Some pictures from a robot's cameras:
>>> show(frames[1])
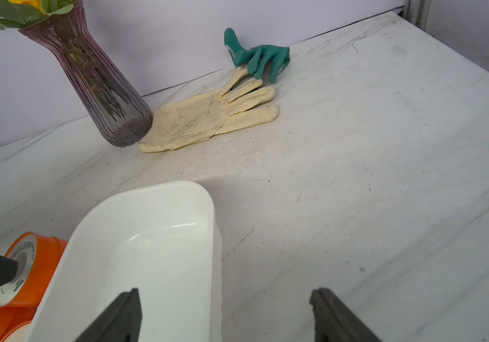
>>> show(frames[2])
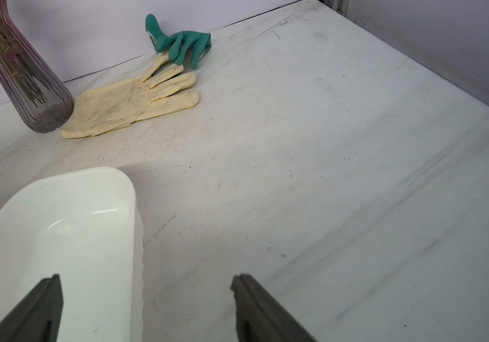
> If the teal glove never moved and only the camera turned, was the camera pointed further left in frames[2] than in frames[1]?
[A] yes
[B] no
B
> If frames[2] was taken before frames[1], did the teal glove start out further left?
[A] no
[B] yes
B
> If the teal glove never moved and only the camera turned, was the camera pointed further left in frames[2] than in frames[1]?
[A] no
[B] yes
A
